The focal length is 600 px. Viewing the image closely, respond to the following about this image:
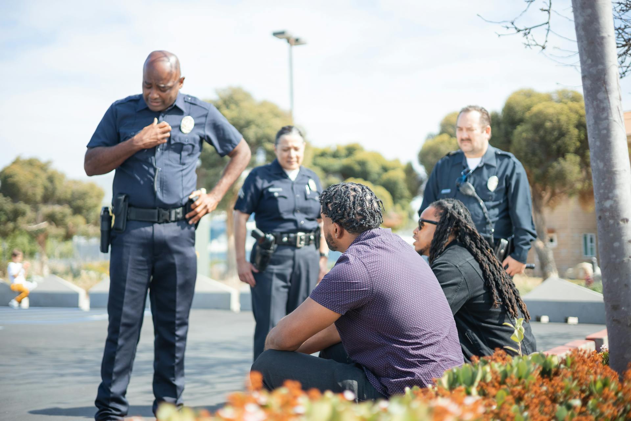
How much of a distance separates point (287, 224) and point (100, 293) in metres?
12.8

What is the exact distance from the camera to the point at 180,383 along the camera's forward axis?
3.64 metres

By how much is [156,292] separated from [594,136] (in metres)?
2.57

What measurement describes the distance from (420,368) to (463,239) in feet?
3.51

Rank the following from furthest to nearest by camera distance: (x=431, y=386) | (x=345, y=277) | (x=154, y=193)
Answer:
(x=154, y=193), (x=345, y=277), (x=431, y=386)

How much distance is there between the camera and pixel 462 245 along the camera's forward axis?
3.20 m

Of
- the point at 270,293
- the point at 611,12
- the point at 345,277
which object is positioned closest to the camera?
the point at 345,277

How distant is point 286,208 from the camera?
482 centimetres

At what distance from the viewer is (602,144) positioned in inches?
110

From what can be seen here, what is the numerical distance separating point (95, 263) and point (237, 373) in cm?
2946

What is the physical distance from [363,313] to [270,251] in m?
2.37

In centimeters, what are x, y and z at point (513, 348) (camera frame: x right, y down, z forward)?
(94, 65, 281)

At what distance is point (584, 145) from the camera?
2019 cm

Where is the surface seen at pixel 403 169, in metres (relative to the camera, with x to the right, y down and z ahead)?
(7.16, -3.36, 48.53)

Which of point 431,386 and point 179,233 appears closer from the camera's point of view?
point 431,386

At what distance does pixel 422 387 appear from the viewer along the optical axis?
2281 millimetres

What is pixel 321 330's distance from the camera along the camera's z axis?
2.52m

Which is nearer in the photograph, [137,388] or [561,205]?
[137,388]

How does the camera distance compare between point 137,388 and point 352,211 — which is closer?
point 352,211

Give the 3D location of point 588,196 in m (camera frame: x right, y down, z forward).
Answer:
(9.66, -0.49, 21.09)

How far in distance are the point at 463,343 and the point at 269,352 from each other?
3.45 feet

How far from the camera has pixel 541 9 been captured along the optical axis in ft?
12.6

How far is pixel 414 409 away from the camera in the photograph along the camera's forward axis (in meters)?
1.19
